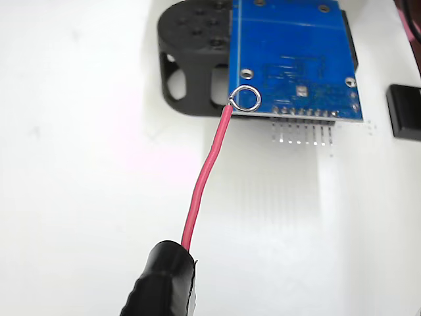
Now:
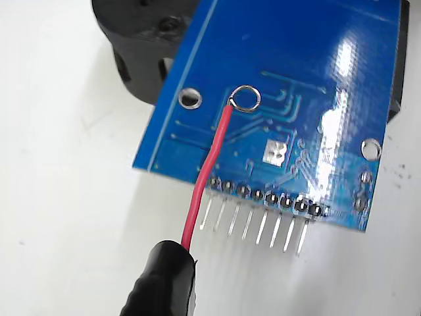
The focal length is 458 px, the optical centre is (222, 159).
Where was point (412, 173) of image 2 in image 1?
[376, 124]
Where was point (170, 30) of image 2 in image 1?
[218, 45]
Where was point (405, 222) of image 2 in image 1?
[382, 152]
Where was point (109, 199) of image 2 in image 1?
[182, 177]
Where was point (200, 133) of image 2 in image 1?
[258, 88]
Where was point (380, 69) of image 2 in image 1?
[342, 46]
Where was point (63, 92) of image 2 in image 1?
[125, 117]
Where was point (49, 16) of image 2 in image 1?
[96, 71]
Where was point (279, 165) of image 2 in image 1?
[305, 96]
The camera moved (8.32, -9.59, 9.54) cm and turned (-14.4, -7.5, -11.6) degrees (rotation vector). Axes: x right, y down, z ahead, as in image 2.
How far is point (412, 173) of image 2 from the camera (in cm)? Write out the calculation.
Same point in image 1: (376, 124)
Lens distortion: too large to triangulate
Depth by eye ≈ 24.4 cm
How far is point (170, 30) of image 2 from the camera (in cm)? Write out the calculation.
Same point in image 1: (218, 45)
Lens distortion: too large to triangulate
Depth by eye ≈ 18.8 cm
